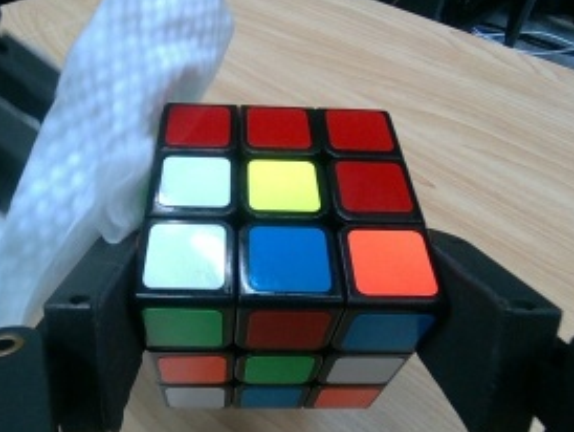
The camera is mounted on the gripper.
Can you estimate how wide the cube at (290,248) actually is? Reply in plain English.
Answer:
My estimate is 1.9 in.
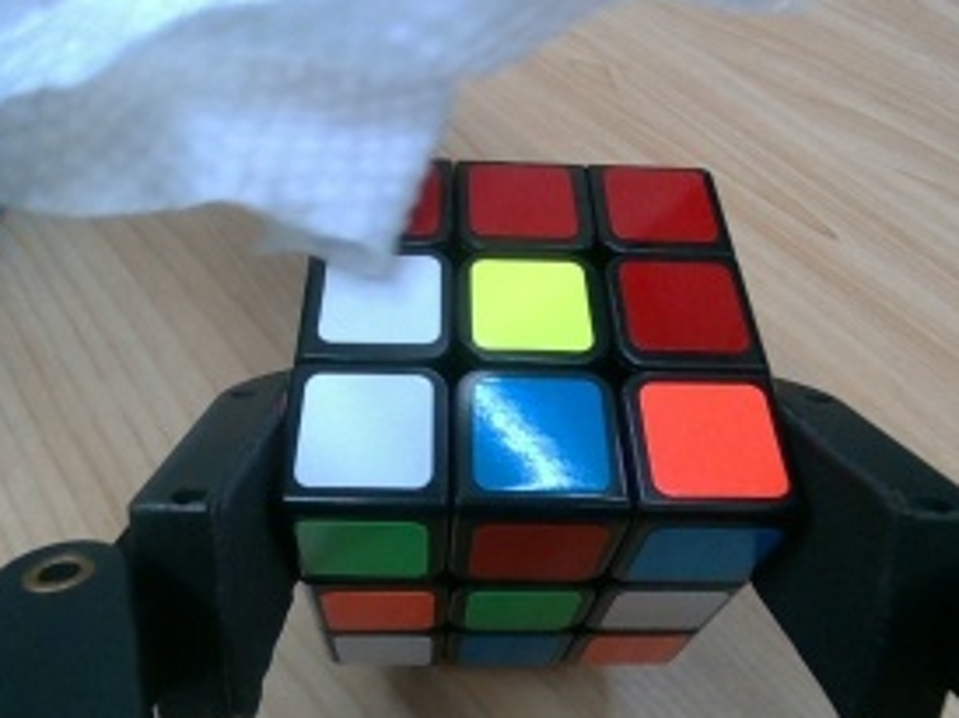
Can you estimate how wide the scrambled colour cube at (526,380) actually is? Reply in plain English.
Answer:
My estimate is 2.0 in.
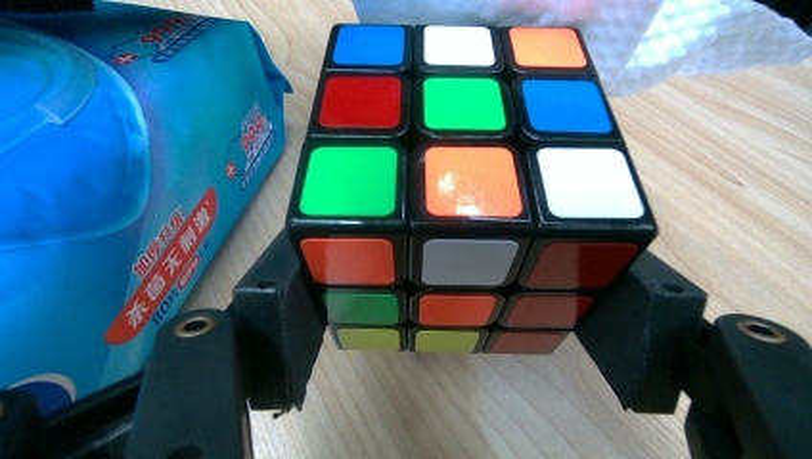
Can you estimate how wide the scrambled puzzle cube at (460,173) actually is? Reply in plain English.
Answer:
My estimate is 2.0 in.
